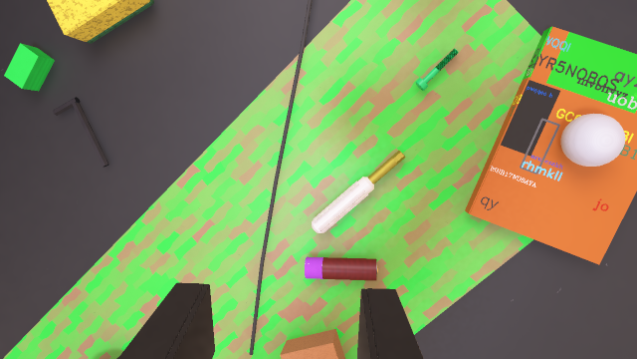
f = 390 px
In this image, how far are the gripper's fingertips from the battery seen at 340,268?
273 mm
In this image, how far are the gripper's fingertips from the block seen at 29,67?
445 mm
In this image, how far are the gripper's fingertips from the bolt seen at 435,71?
307 mm
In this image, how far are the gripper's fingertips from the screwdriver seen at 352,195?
267 mm
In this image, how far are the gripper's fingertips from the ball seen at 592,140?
298 mm
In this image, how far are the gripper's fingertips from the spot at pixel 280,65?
320 mm
